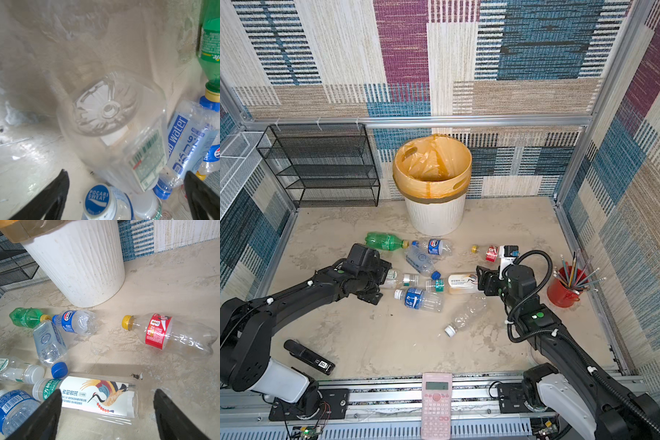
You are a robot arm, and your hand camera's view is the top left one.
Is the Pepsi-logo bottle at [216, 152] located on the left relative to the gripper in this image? nope
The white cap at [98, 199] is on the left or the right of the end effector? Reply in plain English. In the photo, the white cap at [98, 199] is found to the left of the gripper.
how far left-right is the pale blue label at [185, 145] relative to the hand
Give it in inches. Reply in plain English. To be in line with the pale blue label at [185, 145], the fingertips should slide 3.3 in to the right.
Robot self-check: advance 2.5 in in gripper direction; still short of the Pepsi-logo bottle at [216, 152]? yep
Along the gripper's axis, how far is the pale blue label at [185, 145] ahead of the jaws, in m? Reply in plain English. In the gripper's forward direction, the gap from the tips to the pale blue label at [185, 145] measures 0.067 m.
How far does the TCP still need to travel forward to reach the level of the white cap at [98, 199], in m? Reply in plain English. The forward distance from the fingertips along the tool axis to the white cap at [98, 199] is 0.010 m.
